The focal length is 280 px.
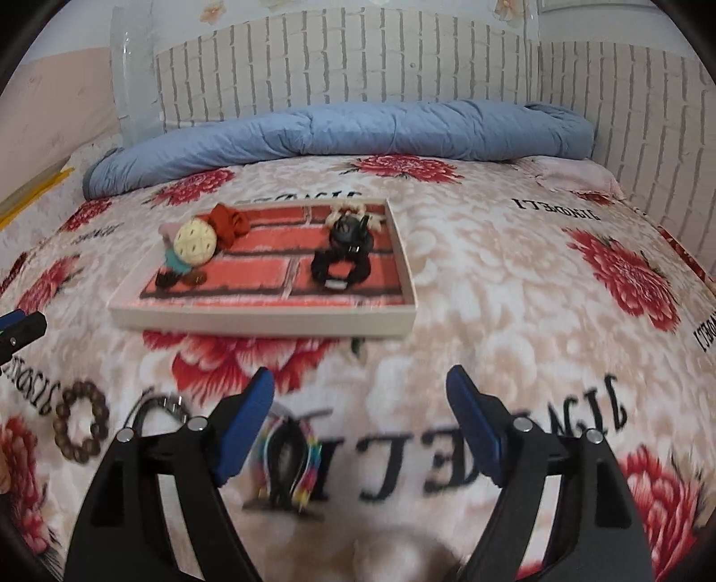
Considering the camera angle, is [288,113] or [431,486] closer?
[431,486]

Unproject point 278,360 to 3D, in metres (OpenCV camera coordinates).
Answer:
(-0.067, 0.056, 0.220)

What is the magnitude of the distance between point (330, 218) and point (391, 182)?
0.20 meters

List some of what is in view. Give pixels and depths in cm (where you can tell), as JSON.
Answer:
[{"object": "floral bedspread", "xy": [515, 291], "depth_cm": 27.4}, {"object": "rolled blue quilt", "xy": [340, 130], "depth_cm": 69.7}, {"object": "dark looped band", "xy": [157, 402]}, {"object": "pineapple plush hair tie", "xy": [195, 244]}, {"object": "black scrunchie", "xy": [340, 269], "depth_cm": 31.1}, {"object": "rainbow braided bracelet", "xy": [291, 461]}]

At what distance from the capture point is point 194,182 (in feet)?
2.08

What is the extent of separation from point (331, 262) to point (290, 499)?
24.4 cm

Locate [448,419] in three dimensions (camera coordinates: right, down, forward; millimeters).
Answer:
(64, 90, 177)

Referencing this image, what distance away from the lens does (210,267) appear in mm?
317

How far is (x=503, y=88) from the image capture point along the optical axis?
896mm

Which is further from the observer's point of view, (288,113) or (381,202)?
(288,113)

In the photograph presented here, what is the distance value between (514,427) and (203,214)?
0.48m

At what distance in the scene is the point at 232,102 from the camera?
36.27 inches

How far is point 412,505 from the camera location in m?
0.13

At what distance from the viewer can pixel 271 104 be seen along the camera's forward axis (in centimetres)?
95.7

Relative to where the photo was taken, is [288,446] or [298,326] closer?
[288,446]

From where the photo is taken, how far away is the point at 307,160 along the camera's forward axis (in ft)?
2.33

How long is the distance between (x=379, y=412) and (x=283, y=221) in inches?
12.78

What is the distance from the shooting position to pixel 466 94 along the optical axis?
0.94m
